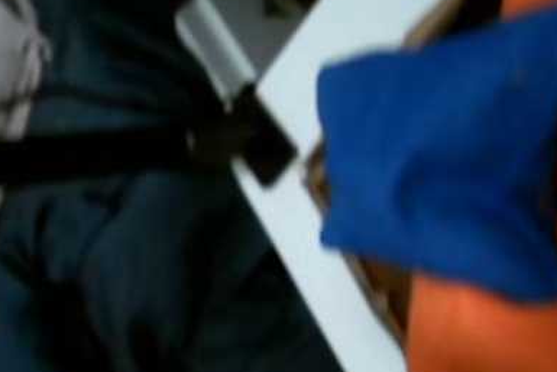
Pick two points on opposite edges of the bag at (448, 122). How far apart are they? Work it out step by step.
True size ≈ 6.6 cm
Opposite edges: (436, 277), (455, 36)
Size in pixels = √((455 − 436)² + (277 − 36)²) = 242 px
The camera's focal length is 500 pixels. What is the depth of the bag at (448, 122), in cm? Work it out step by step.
Depth = focal length × true size / size in pixels = 500 × 6.6 / 242 = 13.6 cm
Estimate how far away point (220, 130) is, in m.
0.272
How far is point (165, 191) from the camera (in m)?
0.459
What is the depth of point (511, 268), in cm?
12.9
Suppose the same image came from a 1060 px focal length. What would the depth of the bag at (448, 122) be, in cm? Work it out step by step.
Depth = focal length × true size / size in pixels = 1060 × 6.6 / 242 = 28.9 cm
